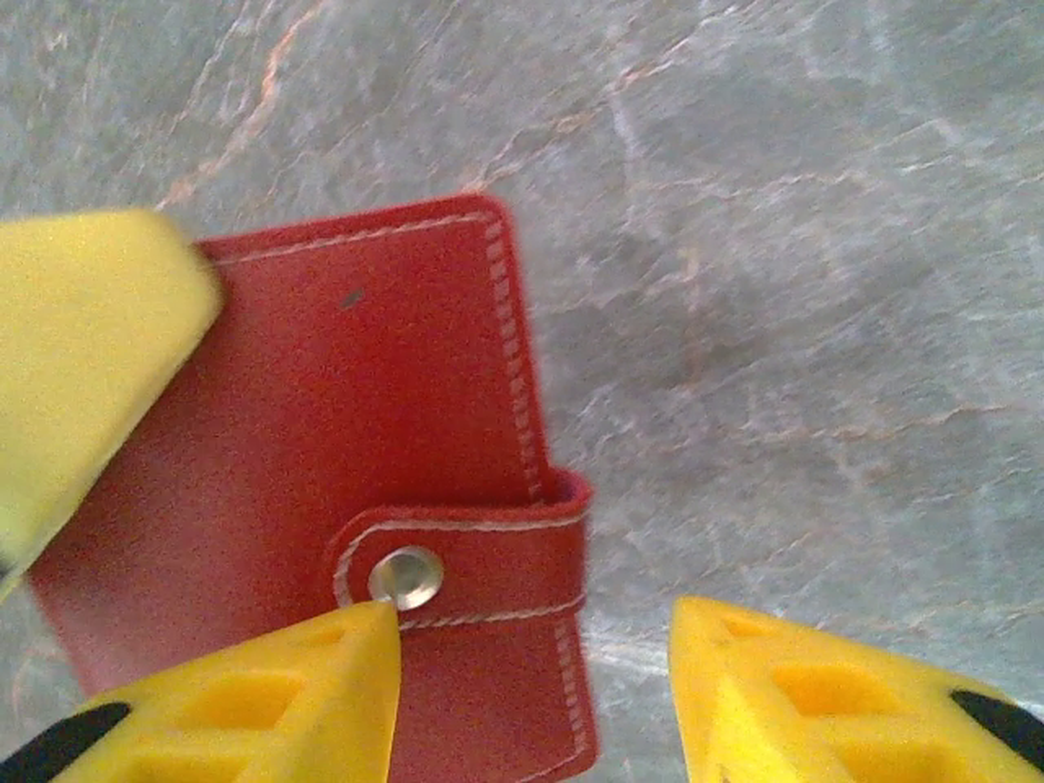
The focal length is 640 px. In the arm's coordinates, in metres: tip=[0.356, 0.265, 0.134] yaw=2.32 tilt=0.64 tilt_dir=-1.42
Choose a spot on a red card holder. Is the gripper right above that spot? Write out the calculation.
Red card holder: pixel (349, 420)
Where the gripper would land: (557, 605)
Offset right in the picture ≈ -0.024 m
Offset up in the picture ≈ 0.030 m
Picture right, in the arm's axes = (cos(yaw), sin(yaw)) = (cos(2.32), sin(2.32)) = (-0.681, 0.732)
Picture up, in the arm's axes = (-sin(yaw), cos(yaw)) = (-0.732, -0.681)
Move = offset right · picture right + offset up · picture up = -0.024 · (-0.681, 0.732) + 0.030 · (-0.732, -0.681) = (-0.006, -0.038) m
Target = tip + move = (0.356, 0.265) + (-0.006, -0.038) = (0.350, 0.227) m
Distance to move = √((-0.006)² + (-0.038)²) = 0.038 m
Lined up (within 0.02 m)? 0.038 ≥ 0.02, so no
